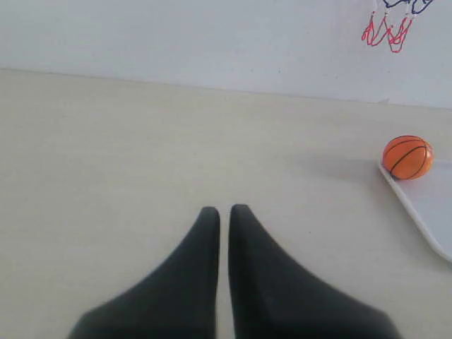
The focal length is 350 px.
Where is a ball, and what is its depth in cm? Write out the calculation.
Pixel: (407, 157)
Edge pixels: (407, 135), (407, 179)
Span in pixels = 179 − 135 = 44 px
Actual span ≈ 5.8 cm
Distance from the camera = focal length × actual span ÷ span in pixels = 350 × 5.8 ÷ 44 = 46.1 cm
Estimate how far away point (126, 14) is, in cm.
60.5
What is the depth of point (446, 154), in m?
0.554
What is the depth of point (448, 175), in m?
0.501
